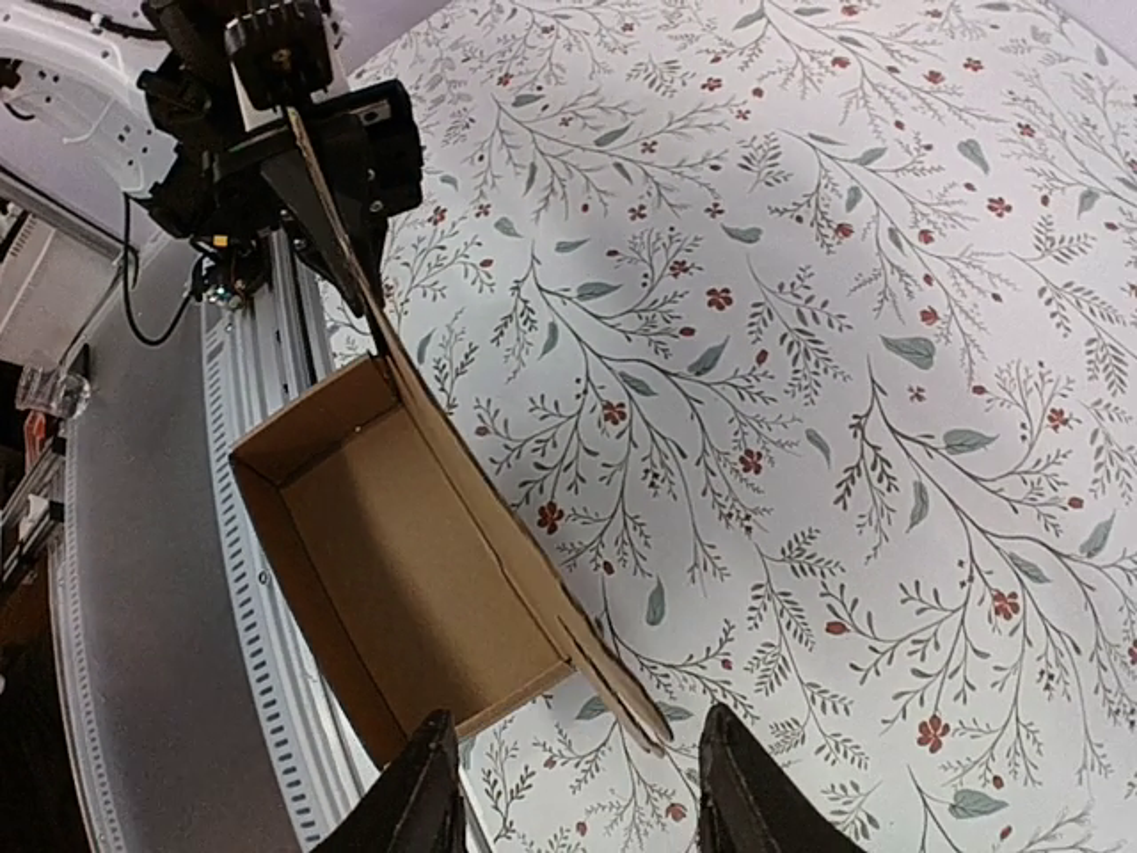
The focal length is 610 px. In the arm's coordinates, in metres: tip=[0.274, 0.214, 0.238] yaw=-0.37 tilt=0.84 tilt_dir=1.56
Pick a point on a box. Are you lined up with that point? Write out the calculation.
Box: at (429, 603)
Going straight down, the gripper lands at: (741, 656)
Gap right in the picture ≈ -0.130 m
Gap up in the picture ≈ 0.032 m
Picture right, in the arm's axes = (cos(yaw), sin(yaw)) = (cos(-0.37), sin(-0.37)) = (0.932, -0.362)
Picture up, in the arm's axes = (-sin(yaw), cos(yaw)) = (0.362, 0.932)
Move = gap right · picture right + gap up · picture up = -0.130 · (0.932, -0.362) + 0.032 · (0.362, 0.932) = (-0.110, 0.077) m
New position = tip + move = (0.274, 0.214) + (-0.110, 0.077) = (0.164, 0.291) m
Length of the move = √((-0.110)² + 0.077²) = 0.134 m
Lined up (within 0.02 m)? 0.134 ≥ 0.02, so no
